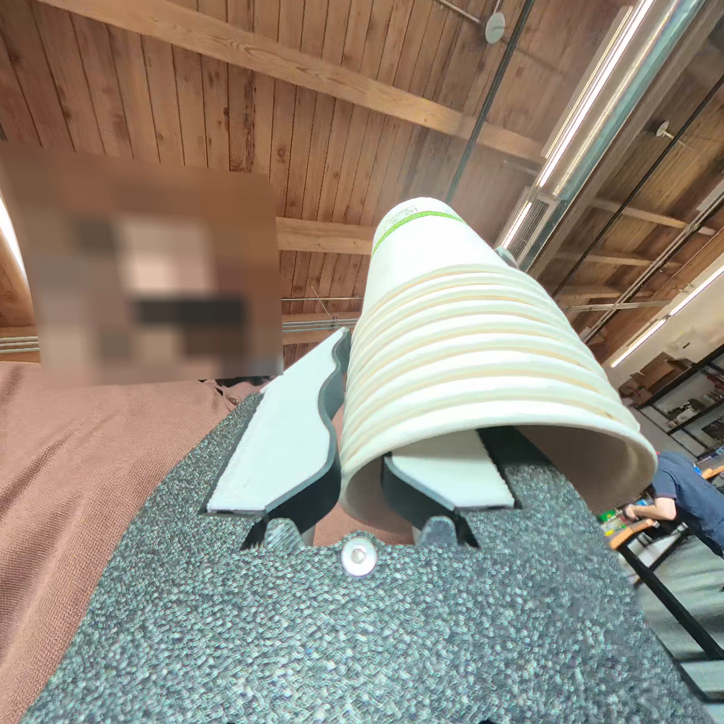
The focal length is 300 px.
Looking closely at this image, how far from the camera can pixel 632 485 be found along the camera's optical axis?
3.50 inches

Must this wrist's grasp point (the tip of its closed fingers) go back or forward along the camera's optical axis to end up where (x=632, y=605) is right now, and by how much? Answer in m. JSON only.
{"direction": "back", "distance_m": 0.102}

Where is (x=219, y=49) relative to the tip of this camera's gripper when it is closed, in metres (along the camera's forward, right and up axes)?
(1.252, -0.658, 1.429)

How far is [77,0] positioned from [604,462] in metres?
2.125

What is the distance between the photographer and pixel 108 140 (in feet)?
5.463

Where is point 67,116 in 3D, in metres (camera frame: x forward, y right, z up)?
(1.544, -1.498, 1.249)

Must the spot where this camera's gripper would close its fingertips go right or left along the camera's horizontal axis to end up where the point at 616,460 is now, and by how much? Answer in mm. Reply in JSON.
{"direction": "right", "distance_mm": 77}

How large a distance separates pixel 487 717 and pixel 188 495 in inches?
2.41

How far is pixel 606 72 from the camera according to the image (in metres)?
1.528

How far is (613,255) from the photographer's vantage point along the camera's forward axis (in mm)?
4569

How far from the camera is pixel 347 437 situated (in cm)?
8.8

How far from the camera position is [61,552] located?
0.190 meters

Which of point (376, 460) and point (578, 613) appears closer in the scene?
point (578, 613)

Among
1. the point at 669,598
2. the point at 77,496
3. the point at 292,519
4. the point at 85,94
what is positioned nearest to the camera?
the point at 292,519

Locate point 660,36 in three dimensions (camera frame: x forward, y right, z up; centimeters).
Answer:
(183.8, 180.4, 196.8)

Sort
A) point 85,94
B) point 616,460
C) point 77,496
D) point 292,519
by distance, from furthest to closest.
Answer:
1. point 85,94
2. point 77,496
3. point 616,460
4. point 292,519

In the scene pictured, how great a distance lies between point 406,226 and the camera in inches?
6.39

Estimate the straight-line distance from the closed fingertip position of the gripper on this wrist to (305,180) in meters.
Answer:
2.486

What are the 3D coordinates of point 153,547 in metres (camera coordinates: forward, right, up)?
(0.056, -0.039, -0.034)

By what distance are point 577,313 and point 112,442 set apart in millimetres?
6070

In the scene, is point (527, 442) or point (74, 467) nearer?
point (527, 442)

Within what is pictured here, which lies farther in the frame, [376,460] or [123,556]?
[376,460]

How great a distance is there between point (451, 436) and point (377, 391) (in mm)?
23

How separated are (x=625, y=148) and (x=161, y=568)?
3.852 meters

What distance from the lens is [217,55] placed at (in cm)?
142.0

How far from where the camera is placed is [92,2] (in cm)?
117.9

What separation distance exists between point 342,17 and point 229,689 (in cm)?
260.8
